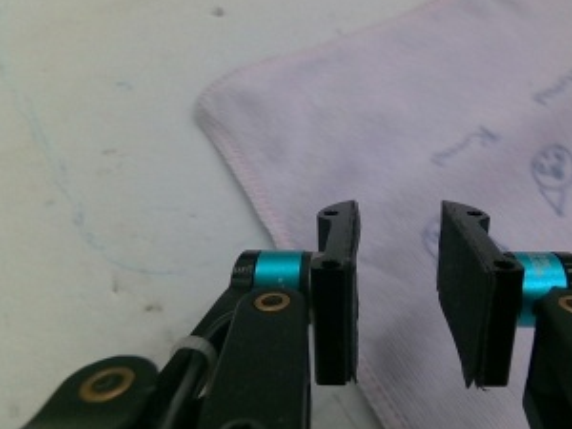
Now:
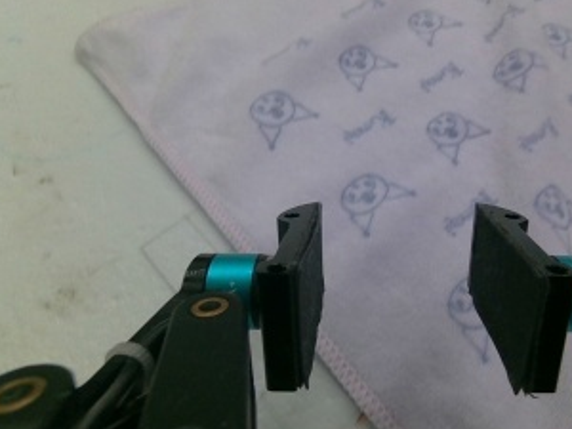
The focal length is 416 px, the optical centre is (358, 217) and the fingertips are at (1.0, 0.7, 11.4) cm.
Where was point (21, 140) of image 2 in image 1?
[126, 237]
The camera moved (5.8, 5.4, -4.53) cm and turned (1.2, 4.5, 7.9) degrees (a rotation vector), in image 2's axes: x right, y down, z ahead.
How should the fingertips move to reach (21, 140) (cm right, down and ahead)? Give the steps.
Match in image 1: (126, 237)
Lens distortion: small
With the camera's turn undone = (126, 237) rotated by (-1.2, -4.5, -7.9) degrees = (87, 283)
Disparity in y = 283 - 140 = 143 px
Pixels from centre = 283 - 217 = 66 px
Depth = (focal length · move down - pixels from centre · move ahead) / disparity = (416 · 5.4 - 66 · (-4.53)) / 143 = (2246.4 - (-298.98)) / 143 = 2545.38 / 143 = 17.8 cm
Right of the camera ≈ -14.6 cm
Down from the camera ≈ -3.4 cm
Offset = (right, down, depth) - fingertips = (-14.6, -3.4, 17.8) - (1.0, 0.7, 11.4) = (-15.6, -4.1, 6.4) cm
Between the fingers? no
